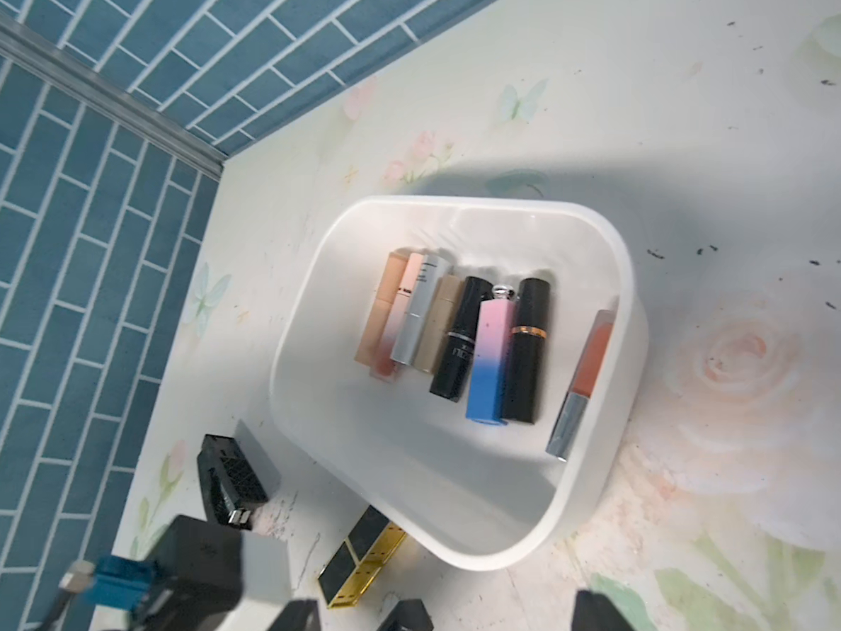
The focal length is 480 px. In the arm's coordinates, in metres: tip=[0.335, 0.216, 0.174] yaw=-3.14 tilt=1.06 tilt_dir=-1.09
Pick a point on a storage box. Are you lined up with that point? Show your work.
Storage box: pixel (624, 270)
Where the gripper would land, going straight down: (670, 595)
Gap right in the image: about 0.020 m (measured in the arm's xy plane; from this camera angle, the point appears left of the landing spot)
Gap up in the image: about 0.116 m
Image right, in the arm's axes = (cos(yaw), sin(yaw)) = (cos(-3.14), sin(-3.14)) = (-1.000, -0.002)
Image up, in the arm's axes = (-sin(yaw), cos(yaw)) = (0.002, -1.000)
Move = gap right * image right + gap up * image up = 0.020 * (-1.000, -0.002) + 0.116 * (0.002, -1.000) = (-0.020, -0.116) m
New position = tip + move = (0.335, 0.216) + (-0.020, -0.116) = (0.315, 0.100) m
Length of the move = sqrt((-0.020)^2 + (-0.116)^2) = 0.118 m
Lined up (within 0.02 m)? 0.118 >= 0.02, so no
